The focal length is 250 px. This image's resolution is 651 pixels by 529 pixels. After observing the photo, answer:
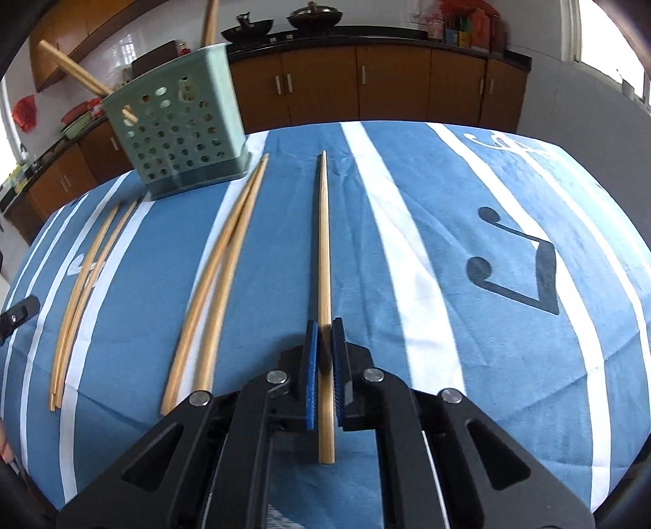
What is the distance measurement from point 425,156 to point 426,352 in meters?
0.21

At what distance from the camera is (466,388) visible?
0.331ft

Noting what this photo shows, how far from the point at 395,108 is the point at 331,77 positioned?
0.39 meters

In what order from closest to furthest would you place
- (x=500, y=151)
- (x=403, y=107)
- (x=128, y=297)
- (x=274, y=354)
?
(x=274, y=354) → (x=128, y=297) → (x=500, y=151) → (x=403, y=107)

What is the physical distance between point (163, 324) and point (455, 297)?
0.18 metres

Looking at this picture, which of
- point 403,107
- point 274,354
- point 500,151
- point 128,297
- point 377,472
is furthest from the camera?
point 403,107

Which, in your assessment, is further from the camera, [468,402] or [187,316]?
[187,316]

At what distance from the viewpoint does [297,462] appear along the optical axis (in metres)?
0.09

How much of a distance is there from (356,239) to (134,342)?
17.2 cm

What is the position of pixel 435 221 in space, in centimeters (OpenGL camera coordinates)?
(8.4, 3.3, -17.6)

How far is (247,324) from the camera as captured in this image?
13.6cm

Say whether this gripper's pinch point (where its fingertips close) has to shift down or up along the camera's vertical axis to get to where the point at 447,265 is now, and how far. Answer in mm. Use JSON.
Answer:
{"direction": "up", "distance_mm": 36}

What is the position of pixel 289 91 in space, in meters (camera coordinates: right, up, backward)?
(-0.183, 0.883, -1.060)

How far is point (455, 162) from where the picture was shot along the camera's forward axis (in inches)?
9.28

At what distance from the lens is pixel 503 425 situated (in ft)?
0.27

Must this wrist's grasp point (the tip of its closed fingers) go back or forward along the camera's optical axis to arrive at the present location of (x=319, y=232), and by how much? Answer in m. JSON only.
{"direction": "forward", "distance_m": 0.044}

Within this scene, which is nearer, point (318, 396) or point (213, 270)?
point (318, 396)

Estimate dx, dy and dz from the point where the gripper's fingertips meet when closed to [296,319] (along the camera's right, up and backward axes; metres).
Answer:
(-0.017, 0.006, -0.007)

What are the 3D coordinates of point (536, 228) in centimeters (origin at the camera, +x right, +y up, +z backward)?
(19.0, 3.2, -16.5)

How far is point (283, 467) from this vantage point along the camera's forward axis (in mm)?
86

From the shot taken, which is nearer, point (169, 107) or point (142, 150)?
point (169, 107)

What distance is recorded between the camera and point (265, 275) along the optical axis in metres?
0.16

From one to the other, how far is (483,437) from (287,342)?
0.10m

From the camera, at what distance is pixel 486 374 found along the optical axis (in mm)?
103

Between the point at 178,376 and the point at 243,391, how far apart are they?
0.08 metres

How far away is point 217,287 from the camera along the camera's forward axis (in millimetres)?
150

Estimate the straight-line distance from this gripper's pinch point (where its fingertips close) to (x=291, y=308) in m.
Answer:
0.03
